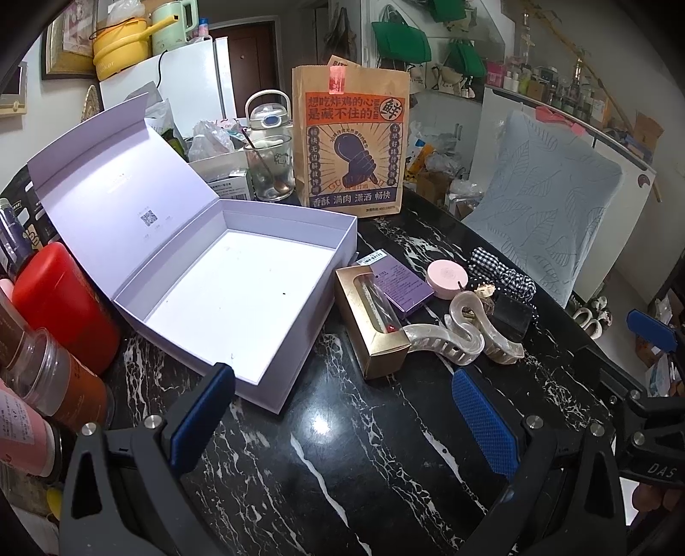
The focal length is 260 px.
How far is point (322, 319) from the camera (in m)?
0.27
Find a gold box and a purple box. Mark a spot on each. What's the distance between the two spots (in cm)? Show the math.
Gold box: pixel (381, 352), depth: about 19.7 cm
Purple box: pixel (405, 290), depth: about 27.9 cm
Offset across the image: about 6.1 cm
Depth offset = 27.9 - 19.7 = 8.2 cm
Straight-line distance = sqrt(offset across the image^2 + depth offset^2) = sqrt(6.1^2 + 8.2^2) = 10.2 cm
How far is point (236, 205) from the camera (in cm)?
35.4
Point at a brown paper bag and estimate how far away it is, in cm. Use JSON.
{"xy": [350, 113], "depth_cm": 28.2}
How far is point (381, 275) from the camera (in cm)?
29.6
